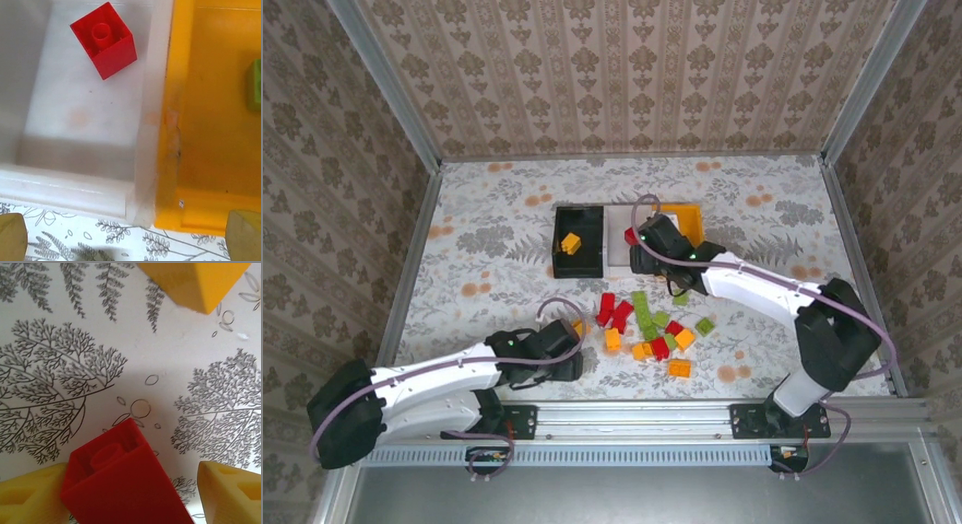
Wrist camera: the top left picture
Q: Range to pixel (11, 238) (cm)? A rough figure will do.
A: 8 cm
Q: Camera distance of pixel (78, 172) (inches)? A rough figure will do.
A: 8 in
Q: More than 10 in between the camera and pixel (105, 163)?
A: No
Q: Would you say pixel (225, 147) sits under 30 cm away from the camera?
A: Yes
